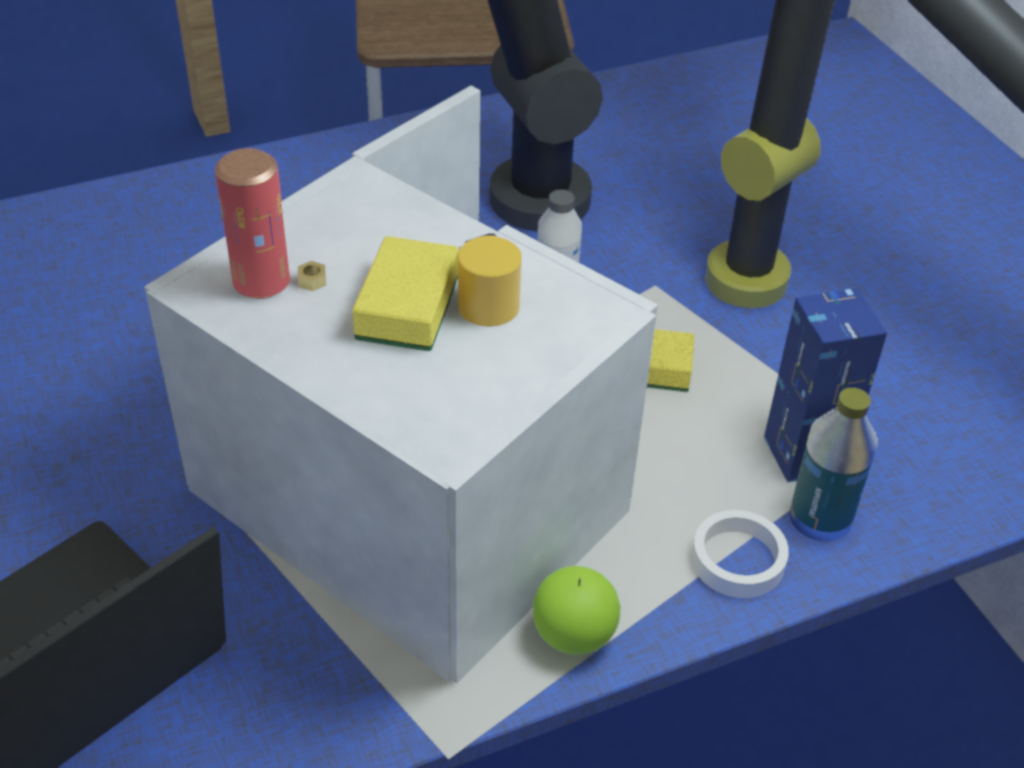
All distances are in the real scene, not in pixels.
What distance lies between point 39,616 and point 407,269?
1.622 ft

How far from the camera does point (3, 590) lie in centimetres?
131.0

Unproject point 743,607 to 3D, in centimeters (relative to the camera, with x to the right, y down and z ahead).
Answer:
(23.1, 22.3, 133.4)

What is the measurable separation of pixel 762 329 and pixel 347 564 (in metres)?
0.63

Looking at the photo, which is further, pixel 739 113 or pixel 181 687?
pixel 739 113

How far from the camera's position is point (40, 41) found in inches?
139.52

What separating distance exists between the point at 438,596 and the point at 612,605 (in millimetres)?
176

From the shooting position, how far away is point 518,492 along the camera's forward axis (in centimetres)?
116.7

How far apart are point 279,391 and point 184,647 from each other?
259 mm

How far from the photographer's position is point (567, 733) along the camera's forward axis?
210.6 centimetres

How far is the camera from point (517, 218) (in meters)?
1.75

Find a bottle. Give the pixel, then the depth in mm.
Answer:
(834, 469), 1321 mm

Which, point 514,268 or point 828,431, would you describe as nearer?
point 514,268

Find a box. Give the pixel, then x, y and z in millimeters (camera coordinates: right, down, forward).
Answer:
(820, 368), at (307, -15, 1333)

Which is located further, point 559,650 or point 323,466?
point 559,650

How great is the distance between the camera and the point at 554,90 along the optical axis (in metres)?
1.62

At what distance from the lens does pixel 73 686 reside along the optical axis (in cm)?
111.6

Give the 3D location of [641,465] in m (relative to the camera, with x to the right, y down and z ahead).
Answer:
(0.142, 0.089, 1.466)

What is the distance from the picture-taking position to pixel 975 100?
6.455 ft
